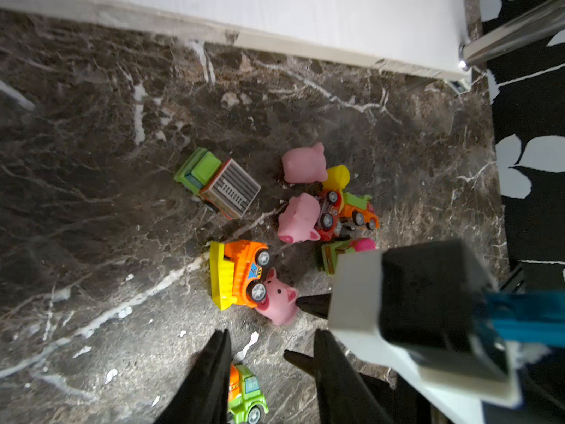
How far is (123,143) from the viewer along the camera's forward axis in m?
0.153

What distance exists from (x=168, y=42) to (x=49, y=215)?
13.5cm

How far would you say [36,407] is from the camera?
12.9 centimetres

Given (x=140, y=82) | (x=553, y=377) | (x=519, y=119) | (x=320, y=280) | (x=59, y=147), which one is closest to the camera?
(x=553, y=377)

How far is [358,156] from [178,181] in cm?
20.7

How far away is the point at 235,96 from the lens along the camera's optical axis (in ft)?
0.651

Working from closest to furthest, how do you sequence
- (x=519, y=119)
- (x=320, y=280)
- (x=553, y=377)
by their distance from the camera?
1. (x=553, y=377)
2. (x=320, y=280)
3. (x=519, y=119)

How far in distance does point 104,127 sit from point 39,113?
0.102 feet

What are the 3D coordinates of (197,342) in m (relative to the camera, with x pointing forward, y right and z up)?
(0.178, -0.064, -0.091)

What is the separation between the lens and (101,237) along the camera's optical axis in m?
0.146

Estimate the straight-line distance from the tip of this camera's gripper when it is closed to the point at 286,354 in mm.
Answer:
90

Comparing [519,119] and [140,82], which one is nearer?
[140,82]

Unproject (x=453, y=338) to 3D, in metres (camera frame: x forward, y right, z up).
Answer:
(0.068, 0.047, -0.032)

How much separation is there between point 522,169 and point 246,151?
0.685 m

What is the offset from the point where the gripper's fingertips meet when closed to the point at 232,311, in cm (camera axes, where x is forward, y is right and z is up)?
(9.7, -3.7, -2.7)

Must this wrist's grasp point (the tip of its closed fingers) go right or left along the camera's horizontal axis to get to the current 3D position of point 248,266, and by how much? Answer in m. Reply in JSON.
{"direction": "left", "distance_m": 0.021}

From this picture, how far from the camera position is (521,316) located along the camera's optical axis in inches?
2.75

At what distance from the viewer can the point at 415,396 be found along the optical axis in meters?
0.121

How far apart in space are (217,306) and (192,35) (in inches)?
6.75

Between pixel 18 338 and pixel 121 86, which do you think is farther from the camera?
pixel 121 86

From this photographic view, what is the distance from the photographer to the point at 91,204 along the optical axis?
0.470 feet

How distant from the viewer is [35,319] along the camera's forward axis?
0.422 feet

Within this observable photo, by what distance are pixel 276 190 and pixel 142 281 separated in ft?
0.409

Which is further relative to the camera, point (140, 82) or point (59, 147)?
point (140, 82)

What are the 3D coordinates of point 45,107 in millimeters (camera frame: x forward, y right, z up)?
(131, -138, 57)

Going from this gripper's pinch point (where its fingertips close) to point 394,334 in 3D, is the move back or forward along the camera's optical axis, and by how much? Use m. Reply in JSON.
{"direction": "back", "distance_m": 0.022}

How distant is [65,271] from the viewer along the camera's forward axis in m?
0.136
